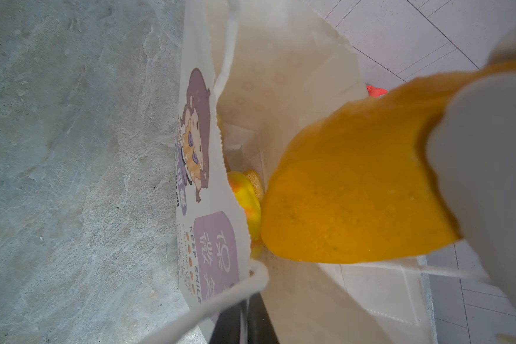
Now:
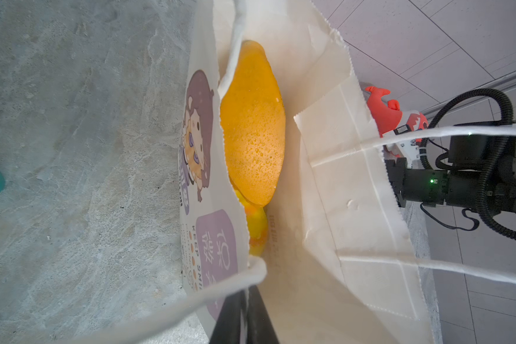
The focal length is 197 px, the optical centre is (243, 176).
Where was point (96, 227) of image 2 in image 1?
[91, 227]
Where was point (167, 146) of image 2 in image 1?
[163, 145]
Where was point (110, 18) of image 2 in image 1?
[104, 14]
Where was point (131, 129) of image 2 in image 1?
[127, 128]
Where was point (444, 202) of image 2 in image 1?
moved
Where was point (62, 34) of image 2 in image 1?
[55, 30]
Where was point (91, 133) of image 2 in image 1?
[86, 132]
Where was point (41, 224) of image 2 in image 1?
[34, 225]
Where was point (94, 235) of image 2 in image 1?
[89, 236]
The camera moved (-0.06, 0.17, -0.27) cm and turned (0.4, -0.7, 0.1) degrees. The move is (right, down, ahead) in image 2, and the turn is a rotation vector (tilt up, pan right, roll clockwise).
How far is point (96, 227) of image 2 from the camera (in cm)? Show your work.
Match in image 1: (91, 227)
Lens distortion: small
Without the rotation = (91, 227) rotated by (-0.4, 0.7, -0.1) degrees = (95, 228)
Disparity in x = 95 - 96 = -1 px, too small to triangulate
Depth by eye ≈ 27.9 cm
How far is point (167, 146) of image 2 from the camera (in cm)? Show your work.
Match in image 1: (163, 145)
Lens distortion: small
Without the rotation = (163, 145) rotated by (-0.4, 0.7, -0.1) degrees = (166, 147)
Disparity in x = 166 - 167 = -1 px, too small to triangulate
Depth by eye ≈ 34.1 cm
